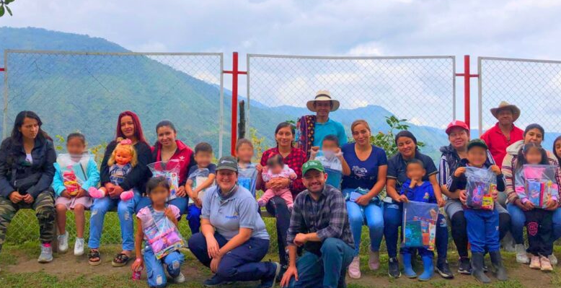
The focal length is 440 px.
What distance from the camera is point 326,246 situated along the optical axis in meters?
3.45

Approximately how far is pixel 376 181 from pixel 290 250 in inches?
52.3

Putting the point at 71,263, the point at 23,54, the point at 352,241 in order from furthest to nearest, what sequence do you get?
the point at 23,54
the point at 71,263
the point at 352,241

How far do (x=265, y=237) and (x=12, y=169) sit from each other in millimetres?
2798

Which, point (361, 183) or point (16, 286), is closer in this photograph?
point (16, 286)

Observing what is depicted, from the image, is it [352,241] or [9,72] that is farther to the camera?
[9,72]

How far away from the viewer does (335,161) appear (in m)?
4.43

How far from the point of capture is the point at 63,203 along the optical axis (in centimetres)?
452

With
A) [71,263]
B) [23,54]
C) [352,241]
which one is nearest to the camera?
[352,241]

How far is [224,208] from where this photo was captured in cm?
384

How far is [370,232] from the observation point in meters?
4.20

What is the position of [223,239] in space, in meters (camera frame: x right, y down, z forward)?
(-0.51, 0.85, 3.88)

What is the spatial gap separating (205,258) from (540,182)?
336 centimetres

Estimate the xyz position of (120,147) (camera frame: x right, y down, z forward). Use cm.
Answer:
(-165, 4, 452)

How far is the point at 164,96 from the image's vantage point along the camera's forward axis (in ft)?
18.5

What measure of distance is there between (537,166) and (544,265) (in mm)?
979

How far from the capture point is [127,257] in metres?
4.35

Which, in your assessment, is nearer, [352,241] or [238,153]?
[352,241]

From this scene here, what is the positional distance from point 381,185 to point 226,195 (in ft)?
5.23

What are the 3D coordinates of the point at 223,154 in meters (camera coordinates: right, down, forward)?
(-0.66, 0.12, 5.14)

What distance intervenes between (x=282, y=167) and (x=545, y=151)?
8.95 feet

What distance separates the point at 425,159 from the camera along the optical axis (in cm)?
444

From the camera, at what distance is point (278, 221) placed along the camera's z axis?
4115mm
